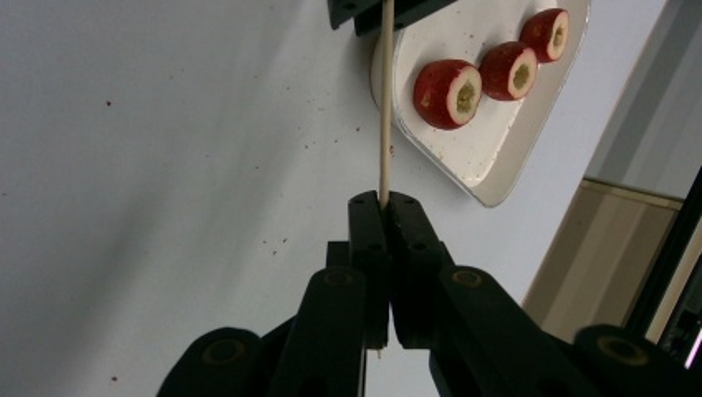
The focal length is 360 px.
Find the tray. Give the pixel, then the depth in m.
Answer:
[495,157], 0.238 m

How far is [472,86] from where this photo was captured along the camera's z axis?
160 millimetres

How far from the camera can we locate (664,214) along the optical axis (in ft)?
3.81

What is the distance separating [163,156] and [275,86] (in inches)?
1.65

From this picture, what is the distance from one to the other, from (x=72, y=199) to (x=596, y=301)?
1475mm

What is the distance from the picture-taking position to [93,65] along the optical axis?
86mm

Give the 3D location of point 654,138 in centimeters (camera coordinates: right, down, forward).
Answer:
(108.3, -21.8, 126.4)

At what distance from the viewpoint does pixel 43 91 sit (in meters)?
0.08

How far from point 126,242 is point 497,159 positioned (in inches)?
8.44

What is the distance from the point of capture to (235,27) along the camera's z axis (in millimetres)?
105

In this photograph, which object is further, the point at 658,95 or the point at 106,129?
the point at 658,95

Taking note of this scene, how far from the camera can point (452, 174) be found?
6.89 inches

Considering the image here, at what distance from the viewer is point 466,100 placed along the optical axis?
16.4cm

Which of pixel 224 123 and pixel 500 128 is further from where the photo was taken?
pixel 500 128

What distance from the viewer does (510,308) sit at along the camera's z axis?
61 millimetres

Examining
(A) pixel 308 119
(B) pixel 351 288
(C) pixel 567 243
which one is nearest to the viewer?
(B) pixel 351 288

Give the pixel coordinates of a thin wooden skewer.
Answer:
(384, 108)

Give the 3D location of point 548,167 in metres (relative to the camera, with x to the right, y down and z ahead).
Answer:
(0.179, -0.028, 0.320)

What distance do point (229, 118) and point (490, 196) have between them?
0.17 meters
